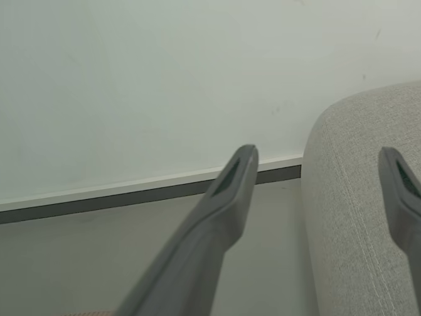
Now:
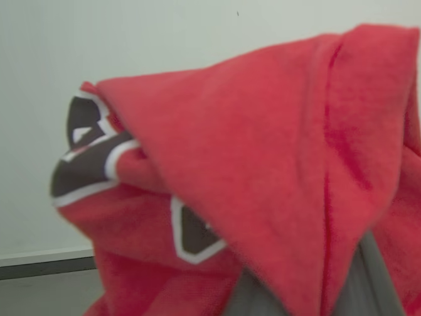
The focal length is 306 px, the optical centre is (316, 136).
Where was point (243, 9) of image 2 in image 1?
out of view
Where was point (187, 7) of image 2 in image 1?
out of view
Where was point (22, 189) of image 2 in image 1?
[61, 120]
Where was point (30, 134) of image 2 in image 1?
[57, 58]
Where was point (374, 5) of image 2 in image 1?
out of view
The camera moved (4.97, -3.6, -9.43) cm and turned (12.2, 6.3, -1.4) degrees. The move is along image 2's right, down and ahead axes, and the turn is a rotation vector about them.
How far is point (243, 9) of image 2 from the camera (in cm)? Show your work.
Match in image 1: out of view, so can't triangulate
Depth ≈ 62.3 cm
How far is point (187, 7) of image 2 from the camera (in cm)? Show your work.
Match in image 1: out of view, so can't triangulate
Depth ≈ 59.9 cm
